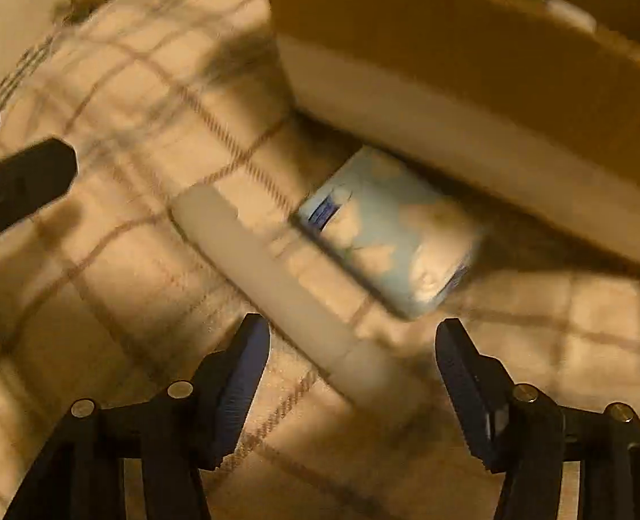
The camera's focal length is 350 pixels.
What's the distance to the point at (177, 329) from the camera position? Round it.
12 cm

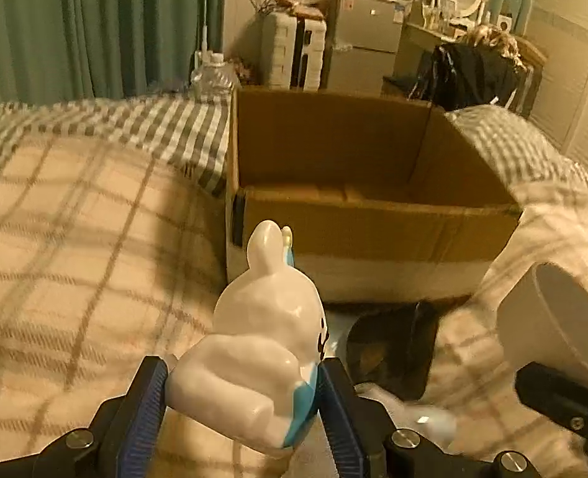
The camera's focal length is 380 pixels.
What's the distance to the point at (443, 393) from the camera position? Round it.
24 cm

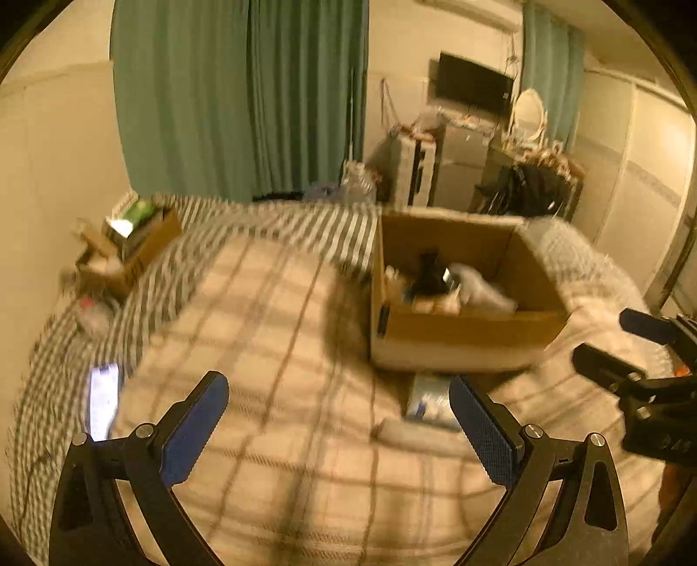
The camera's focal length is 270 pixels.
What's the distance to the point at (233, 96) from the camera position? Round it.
135 cm

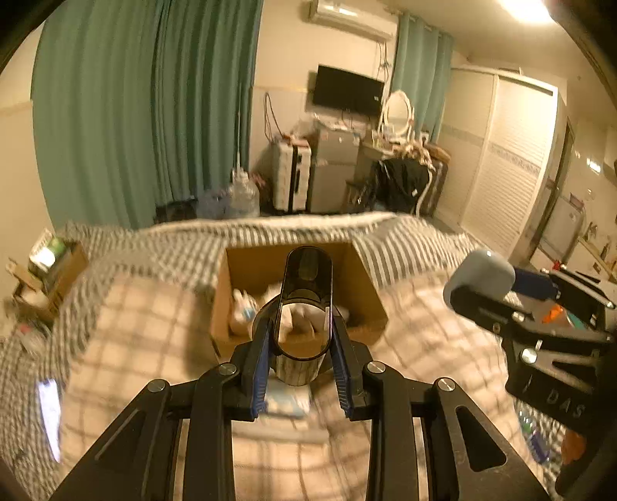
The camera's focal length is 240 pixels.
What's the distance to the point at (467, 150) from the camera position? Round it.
195 cm

